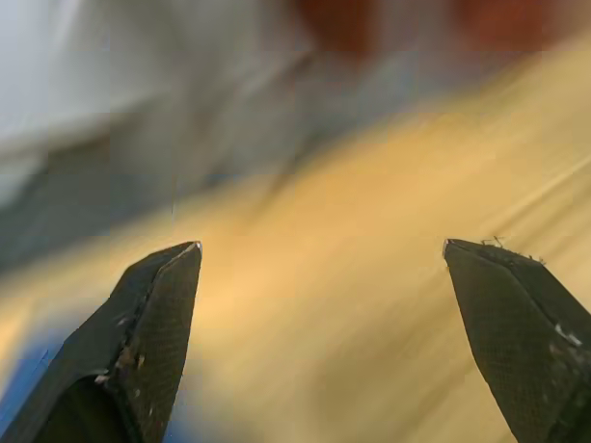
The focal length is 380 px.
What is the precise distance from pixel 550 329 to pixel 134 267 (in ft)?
0.259

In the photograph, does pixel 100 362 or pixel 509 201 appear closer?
pixel 100 362

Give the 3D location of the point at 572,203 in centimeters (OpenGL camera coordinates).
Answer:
(21.3, 1.4, -28.9)

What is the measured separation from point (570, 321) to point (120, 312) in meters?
0.076

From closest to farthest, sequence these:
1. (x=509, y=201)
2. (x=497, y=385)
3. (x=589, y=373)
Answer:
(x=589, y=373)
(x=497, y=385)
(x=509, y=201)

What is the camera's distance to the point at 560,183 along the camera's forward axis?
0.987ft

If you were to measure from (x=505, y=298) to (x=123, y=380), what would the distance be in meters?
0.071

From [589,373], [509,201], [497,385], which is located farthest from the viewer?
[509,201]

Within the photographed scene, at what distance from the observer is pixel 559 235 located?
0.267 metres

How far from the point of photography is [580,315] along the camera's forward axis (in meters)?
0.063

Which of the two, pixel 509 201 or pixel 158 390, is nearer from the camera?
pixel 158 390

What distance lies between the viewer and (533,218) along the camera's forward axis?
27.4 cm

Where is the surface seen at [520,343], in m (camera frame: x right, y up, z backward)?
(0.042, -0.023, -0.070)

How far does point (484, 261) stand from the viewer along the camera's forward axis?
0.084 m

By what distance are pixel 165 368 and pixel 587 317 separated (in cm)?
7.6

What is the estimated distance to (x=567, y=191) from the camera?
0.973ft

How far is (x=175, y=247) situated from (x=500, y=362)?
0.253 feet

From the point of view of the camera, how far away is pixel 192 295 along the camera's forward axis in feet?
0.311

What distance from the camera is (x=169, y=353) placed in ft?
0.243

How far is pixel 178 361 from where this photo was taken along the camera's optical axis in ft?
0.266

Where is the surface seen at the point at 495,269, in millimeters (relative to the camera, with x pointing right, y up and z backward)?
(42, -10, -79)
